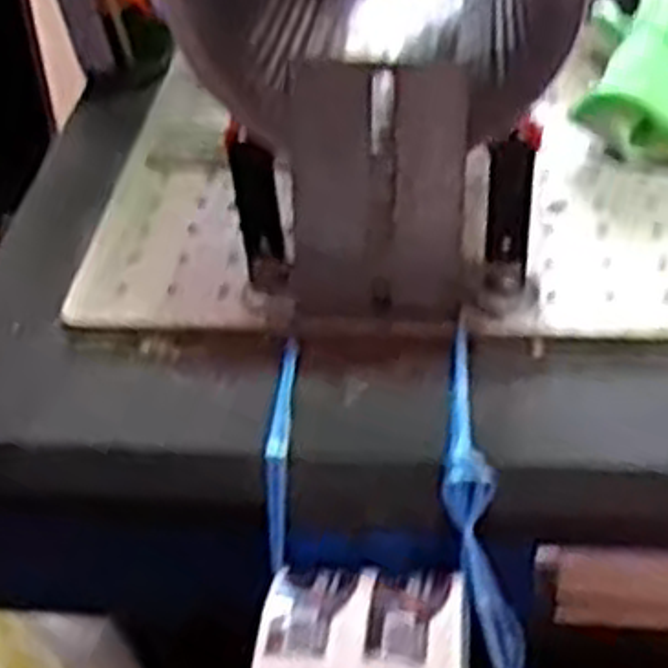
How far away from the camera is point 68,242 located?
23.93 inches

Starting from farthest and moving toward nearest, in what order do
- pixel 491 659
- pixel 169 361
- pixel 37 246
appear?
pixel 37 246 > pixel 169 361 > pixel 491 659

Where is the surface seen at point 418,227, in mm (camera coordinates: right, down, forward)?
(35, -45, 519)

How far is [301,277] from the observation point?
1.785 feet

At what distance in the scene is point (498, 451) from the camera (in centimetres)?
49.2

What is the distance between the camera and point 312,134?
1.611ft

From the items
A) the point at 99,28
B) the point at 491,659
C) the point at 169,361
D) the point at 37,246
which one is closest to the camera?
the point at 491,659

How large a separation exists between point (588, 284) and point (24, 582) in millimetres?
291

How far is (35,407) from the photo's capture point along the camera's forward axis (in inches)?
20.83

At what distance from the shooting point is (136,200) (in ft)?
2.067

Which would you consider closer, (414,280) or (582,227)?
(414,280)

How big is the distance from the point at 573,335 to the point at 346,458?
112 millimetres

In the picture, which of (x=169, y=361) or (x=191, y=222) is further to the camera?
(x=191, y=222)

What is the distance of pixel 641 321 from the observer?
1.756ft

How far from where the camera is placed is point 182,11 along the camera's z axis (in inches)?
18.77

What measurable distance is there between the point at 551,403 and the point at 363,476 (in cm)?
8.2

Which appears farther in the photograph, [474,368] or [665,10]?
[665,10]

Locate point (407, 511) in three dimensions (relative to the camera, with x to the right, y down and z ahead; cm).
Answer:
(2.9, 7.1, 50.3)

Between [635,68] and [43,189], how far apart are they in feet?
1.030

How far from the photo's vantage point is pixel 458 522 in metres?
0.485

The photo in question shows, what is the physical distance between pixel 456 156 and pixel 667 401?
13.0cm

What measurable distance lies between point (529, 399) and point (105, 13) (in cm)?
35.9

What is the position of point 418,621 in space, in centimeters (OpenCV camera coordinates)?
(3.0, 10.2, 45.1)
